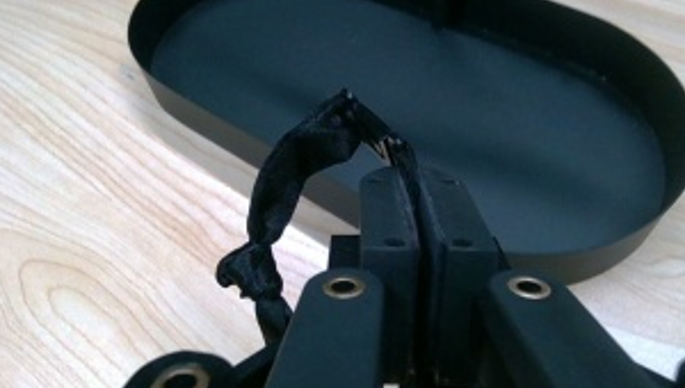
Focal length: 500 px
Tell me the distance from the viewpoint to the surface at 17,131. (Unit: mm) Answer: Around 273 millimetres.
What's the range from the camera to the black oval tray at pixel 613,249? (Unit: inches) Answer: I'd estimate 6.8 inches.
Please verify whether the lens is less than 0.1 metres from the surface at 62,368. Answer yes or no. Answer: No.
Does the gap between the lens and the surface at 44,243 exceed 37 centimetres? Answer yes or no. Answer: No.
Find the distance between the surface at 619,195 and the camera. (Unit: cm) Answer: Close to 21.1 centimetres.
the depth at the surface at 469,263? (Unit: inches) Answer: Roughly 3.0 inches from the viewpoint.
